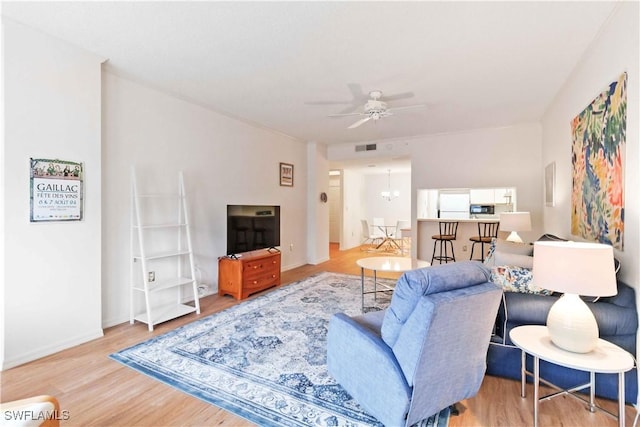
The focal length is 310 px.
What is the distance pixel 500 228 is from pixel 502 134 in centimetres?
192

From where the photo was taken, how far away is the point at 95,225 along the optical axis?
291 centimetres

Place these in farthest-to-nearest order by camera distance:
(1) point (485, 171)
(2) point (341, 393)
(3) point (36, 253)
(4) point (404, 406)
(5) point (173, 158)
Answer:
(1) point (485, 171)
(5) point (173, 158)
(3) point (36, 253)
(2) point (341, 393)
(4) point (404, 406)

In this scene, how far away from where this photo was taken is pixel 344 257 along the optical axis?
7.54 m

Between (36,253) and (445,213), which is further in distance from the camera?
(445,213)

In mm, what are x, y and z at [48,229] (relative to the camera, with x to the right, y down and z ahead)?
(-2280, 134, 2588)

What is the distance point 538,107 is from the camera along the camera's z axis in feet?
14.2

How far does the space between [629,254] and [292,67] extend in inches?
119

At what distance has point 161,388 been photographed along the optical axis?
83.8 inches

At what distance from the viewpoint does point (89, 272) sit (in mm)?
2873

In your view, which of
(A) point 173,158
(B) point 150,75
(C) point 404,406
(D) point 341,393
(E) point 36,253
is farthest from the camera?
(A) point 173,158

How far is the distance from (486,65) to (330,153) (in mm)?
4131

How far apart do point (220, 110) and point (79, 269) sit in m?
2.63

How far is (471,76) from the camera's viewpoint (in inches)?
128

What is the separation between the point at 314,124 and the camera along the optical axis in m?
5.09

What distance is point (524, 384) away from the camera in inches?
79.5

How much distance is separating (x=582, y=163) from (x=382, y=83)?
207cm

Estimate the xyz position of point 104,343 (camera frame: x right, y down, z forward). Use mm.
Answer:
(-1964, 1185, 2809)

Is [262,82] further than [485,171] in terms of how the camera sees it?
No

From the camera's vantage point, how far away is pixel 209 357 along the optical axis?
99.7 inches

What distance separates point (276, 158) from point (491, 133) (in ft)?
12.7

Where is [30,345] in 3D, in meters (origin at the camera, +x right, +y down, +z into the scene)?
(-2.34, 1.07, 2.49)
